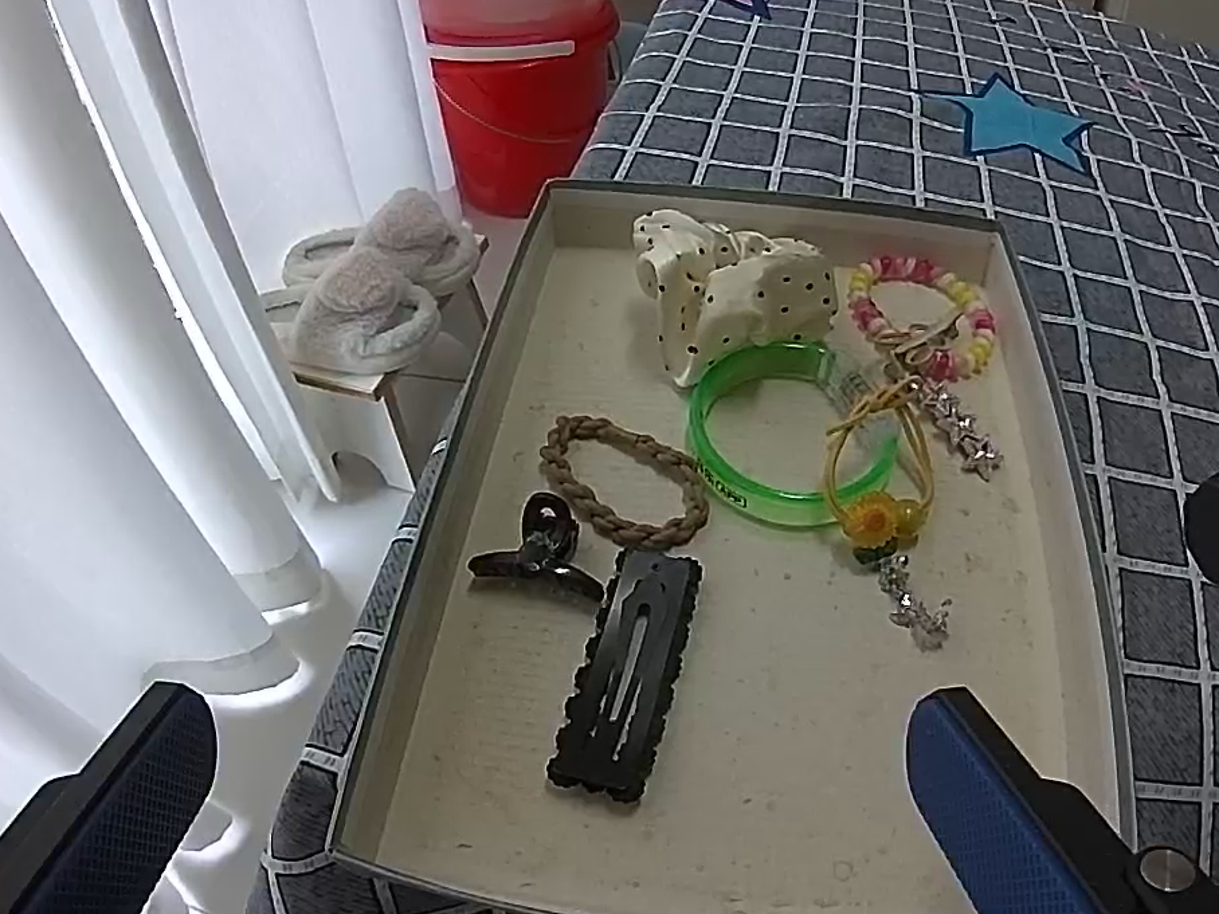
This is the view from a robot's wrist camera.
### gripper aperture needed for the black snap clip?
2.8 centimeters.

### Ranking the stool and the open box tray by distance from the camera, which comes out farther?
The stool.

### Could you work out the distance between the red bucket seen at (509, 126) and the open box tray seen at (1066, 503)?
109.6 centimeters.

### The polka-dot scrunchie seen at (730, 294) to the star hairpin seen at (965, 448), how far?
10.6 centimeters.

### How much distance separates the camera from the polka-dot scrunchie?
27.8 centimeters.

